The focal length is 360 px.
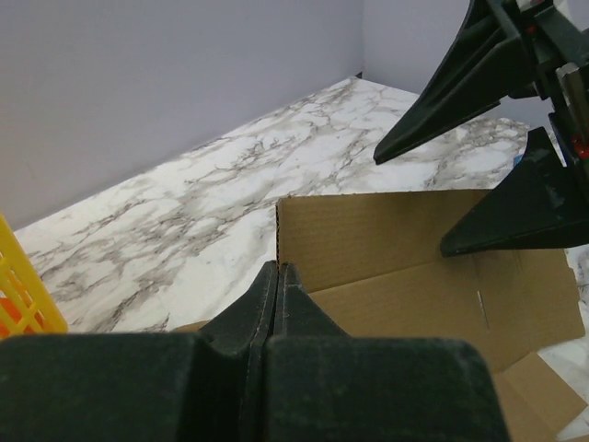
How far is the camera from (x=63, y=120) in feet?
1.558

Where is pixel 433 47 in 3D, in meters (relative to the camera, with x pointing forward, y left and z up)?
(0.671, -0.256, 0.334)

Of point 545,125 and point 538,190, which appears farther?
point 545,125

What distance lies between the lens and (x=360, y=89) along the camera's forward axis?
0.734 metres

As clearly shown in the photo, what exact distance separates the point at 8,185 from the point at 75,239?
4.57 inches

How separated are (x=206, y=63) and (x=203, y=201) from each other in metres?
0.237

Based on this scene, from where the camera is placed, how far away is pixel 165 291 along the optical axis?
0.382 metres

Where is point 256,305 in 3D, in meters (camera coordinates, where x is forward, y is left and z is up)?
(0.097, 0.011, -0.021)

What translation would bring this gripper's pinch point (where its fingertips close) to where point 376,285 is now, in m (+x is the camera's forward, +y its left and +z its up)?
(0.053, -0.051, -0.015)

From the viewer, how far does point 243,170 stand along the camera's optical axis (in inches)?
21.47

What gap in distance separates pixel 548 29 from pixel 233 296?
31.9 centimetres

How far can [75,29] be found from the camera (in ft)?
1.441

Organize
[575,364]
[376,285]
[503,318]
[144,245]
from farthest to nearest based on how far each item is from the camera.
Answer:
[144,245] → [575,364] → [503,318] → [376,285]

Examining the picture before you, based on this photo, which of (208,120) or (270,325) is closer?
(270,325)

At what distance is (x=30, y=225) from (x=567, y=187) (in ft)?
1.978

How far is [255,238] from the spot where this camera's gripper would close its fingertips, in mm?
286

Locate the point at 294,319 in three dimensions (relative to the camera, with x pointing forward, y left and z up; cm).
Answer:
(8.6, 0.0, -2.3)

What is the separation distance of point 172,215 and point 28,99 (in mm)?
222

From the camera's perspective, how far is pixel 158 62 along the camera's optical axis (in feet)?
1.711

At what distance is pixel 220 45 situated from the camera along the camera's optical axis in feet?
1.883

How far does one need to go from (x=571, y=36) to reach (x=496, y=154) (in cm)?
38.6

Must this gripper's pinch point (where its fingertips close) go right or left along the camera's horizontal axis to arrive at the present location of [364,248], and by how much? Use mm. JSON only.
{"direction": "right", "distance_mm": 44}

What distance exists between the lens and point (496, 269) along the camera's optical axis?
25.8cm

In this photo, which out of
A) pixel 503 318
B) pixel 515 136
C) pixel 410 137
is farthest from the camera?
pixel 515 136

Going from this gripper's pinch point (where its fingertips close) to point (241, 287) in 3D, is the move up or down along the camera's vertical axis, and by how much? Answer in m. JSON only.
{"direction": "down", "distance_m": 0.046}

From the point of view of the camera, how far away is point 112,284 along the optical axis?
39.7cm
